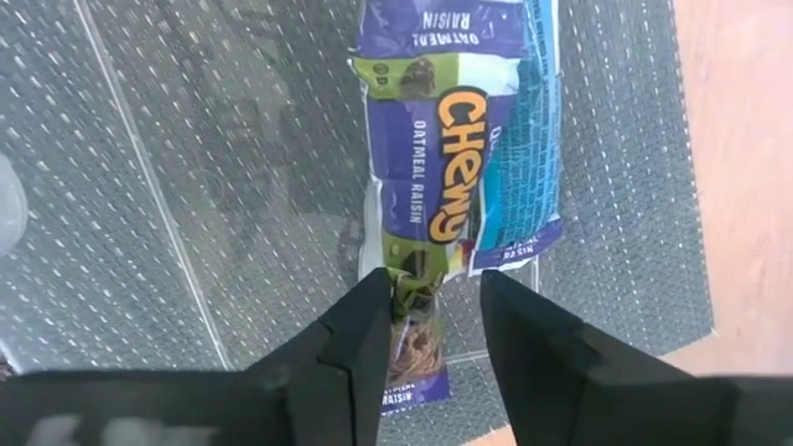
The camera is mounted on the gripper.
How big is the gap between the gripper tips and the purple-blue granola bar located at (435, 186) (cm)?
The separation between the fingertips and the purple-blue granola bar located at (435, 186) measures 3.5 cm.
